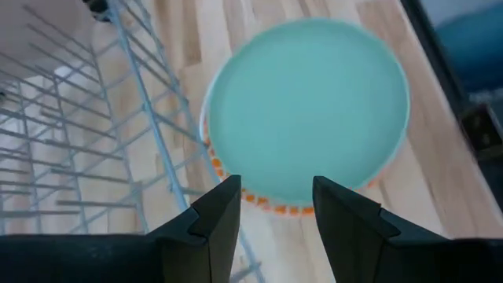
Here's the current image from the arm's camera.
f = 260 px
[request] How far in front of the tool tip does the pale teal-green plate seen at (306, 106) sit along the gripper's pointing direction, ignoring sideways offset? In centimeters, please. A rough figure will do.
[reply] 19
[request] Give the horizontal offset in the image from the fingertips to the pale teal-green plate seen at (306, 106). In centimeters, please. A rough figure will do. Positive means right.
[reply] 5
